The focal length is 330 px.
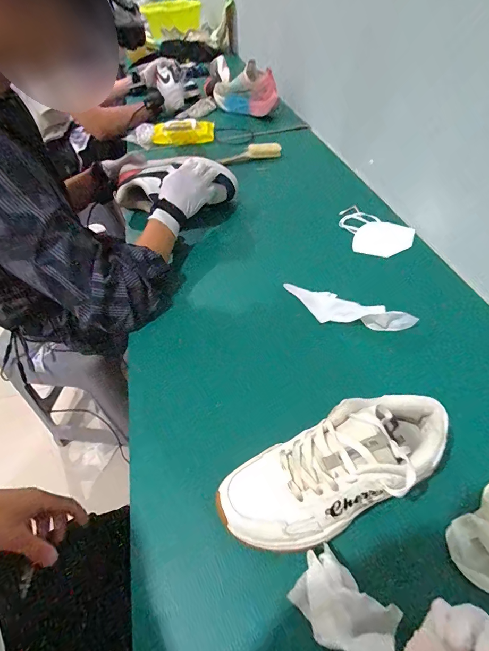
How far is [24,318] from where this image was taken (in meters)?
0.731

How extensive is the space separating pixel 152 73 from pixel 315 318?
55.75 inches

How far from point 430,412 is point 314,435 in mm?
119

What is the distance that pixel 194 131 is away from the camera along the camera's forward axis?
1039mm

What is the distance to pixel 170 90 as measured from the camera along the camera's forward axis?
1352mm

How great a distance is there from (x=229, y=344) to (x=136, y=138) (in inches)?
34.38

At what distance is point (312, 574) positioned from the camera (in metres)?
0.319

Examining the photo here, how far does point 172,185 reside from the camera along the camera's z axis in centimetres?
67.4

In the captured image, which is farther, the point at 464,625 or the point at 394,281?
the point at 394,281

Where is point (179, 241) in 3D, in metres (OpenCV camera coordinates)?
(-0.138, -0.178, 0.705)

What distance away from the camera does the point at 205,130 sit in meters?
1.073

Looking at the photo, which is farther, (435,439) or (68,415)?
(68,415)

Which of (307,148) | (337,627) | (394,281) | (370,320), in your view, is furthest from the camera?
(307,148)

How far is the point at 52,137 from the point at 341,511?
137.2cm

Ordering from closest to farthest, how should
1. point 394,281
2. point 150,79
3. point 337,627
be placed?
point 337,627, point 394,281, point 150,79

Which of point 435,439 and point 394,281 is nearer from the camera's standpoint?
point 435,439

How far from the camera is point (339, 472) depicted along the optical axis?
1.063 ft

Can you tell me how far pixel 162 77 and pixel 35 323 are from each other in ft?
3.827

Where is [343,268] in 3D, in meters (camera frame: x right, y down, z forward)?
(0.194, -0.112, 0.653)

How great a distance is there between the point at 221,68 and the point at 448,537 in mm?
1638

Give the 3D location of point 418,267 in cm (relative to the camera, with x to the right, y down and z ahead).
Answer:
(32.8, -10.9, 62.9)

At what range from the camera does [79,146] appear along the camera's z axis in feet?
3.893

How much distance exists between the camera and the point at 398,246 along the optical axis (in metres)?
0.672
